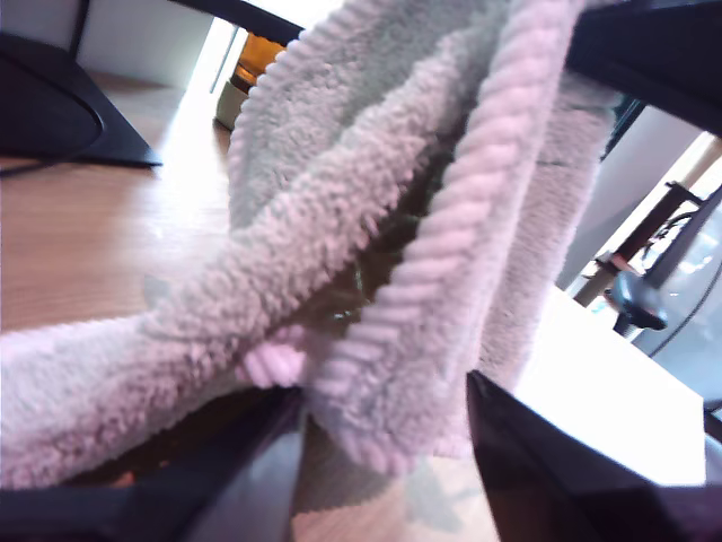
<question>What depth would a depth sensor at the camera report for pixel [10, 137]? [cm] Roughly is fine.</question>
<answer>30cm</answer>
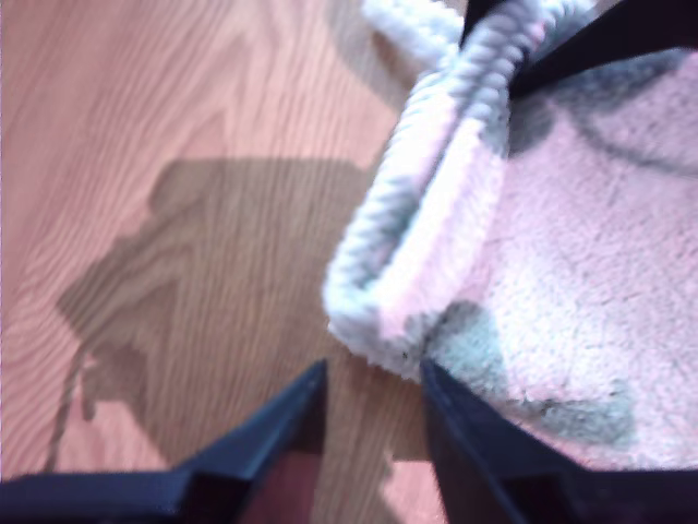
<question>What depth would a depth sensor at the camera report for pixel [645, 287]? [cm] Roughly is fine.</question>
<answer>16cm</answer>
